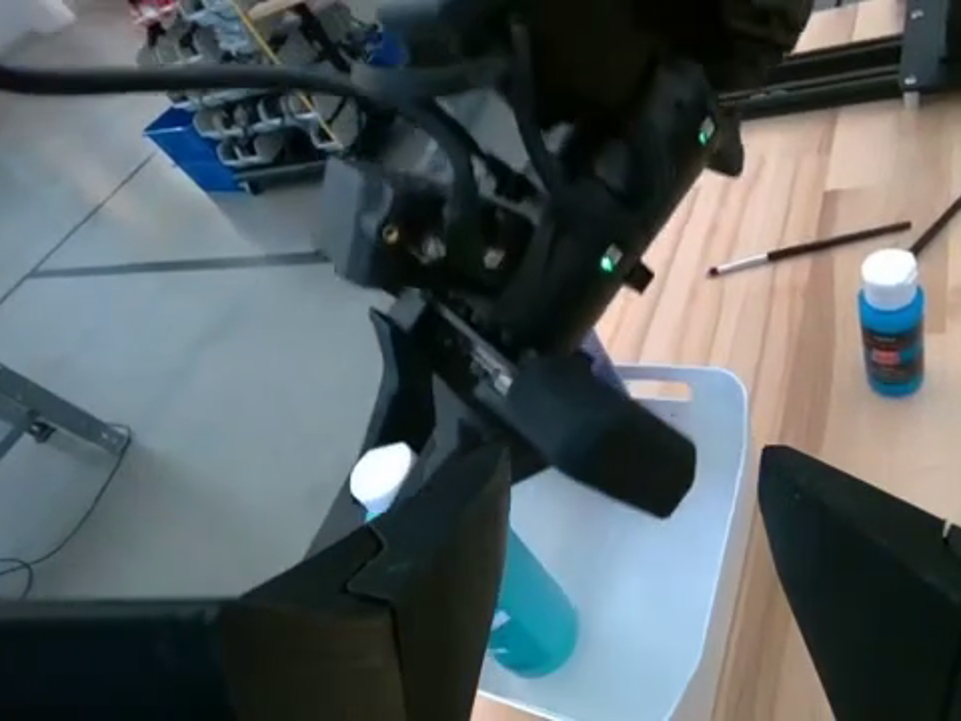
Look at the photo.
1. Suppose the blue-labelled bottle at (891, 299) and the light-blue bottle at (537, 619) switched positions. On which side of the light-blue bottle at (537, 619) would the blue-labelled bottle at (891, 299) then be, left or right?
left
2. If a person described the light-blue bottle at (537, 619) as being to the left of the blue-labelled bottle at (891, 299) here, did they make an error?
no
